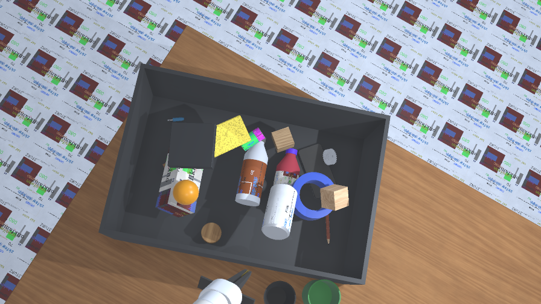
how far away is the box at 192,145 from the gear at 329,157 0.38 metres
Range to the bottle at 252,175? 1.52 metres
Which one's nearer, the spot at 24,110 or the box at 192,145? The box at 192,145
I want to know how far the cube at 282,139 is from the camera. 1.56 metres
